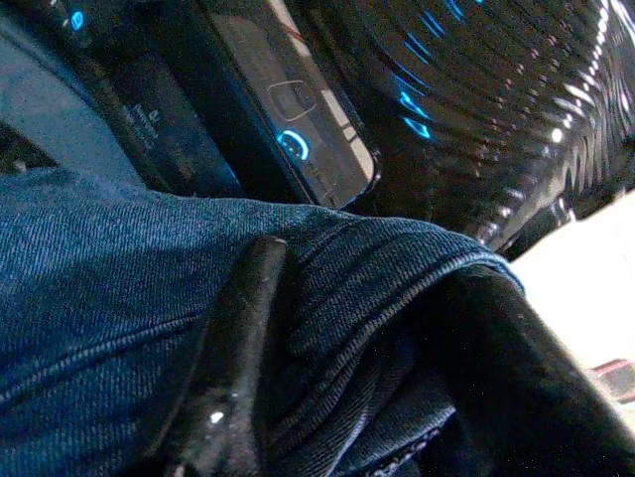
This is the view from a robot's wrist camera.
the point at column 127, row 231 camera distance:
0.111 m
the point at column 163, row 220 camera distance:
0.117 m
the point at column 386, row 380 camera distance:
0.087 m
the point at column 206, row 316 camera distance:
0.067 m
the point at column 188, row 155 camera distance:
0.390 m
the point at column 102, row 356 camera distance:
0.086 m
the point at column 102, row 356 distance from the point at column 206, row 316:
0.035 m
